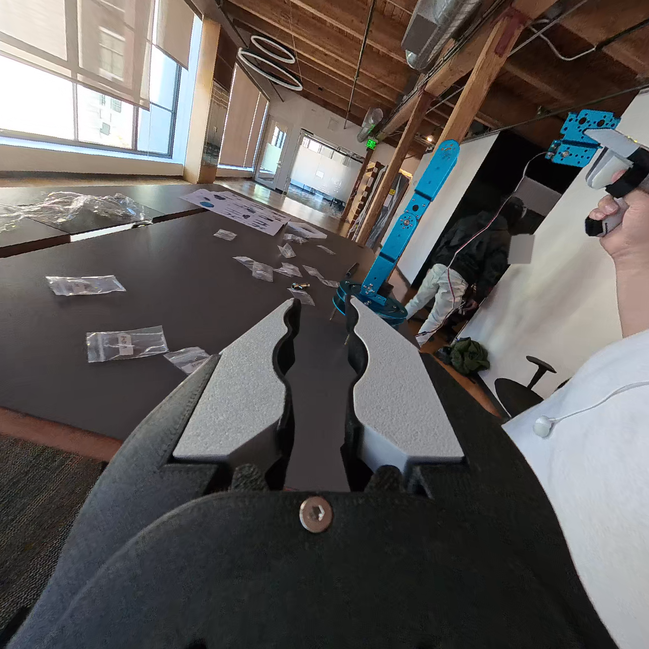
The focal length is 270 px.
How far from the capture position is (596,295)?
7.092ft

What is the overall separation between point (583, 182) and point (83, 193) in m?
3.866

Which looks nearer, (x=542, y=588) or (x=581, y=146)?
(x=542, y=588)

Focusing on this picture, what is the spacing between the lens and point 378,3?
3.749m

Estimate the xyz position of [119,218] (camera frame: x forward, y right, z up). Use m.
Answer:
(0.494, -0.373, 0.192)

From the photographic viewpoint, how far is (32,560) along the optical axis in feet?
2.671

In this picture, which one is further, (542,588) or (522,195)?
(522,195)

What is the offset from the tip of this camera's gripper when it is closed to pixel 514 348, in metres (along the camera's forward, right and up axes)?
(2.575, 1.905, -0.253)

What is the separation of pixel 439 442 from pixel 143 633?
0.062 meters

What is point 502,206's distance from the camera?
2772 mm

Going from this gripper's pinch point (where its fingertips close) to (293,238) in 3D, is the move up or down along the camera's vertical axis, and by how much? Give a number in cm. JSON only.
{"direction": "up", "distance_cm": 25.6}

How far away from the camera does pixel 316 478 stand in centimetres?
22.6

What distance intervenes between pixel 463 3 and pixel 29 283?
347.4 cm

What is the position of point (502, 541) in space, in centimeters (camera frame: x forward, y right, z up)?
(5.0, 3.2, -3.9)

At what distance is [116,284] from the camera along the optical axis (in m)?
0.336

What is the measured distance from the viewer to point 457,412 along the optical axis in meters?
0.074

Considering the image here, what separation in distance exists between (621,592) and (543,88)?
5.017 metres

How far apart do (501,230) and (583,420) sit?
283.0cm

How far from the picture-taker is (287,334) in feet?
0.342

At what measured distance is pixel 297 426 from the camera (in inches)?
10.33

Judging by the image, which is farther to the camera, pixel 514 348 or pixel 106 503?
pixel 514 348

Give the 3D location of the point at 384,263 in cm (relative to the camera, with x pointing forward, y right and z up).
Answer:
(39.2, 8.7, 8.8)

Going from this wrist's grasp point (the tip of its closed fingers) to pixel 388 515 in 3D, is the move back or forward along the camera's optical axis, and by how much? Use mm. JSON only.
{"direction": "back", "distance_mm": 103}

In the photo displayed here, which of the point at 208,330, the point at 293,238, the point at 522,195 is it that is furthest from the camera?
the point at 522,195

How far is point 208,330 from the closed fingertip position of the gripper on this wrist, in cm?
22.8

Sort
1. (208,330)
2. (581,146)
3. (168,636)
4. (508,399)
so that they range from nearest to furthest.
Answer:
1. (168,636)
2. (208,330)
3. (581,146)
4. (508,399)

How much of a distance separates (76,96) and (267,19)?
3.486 m
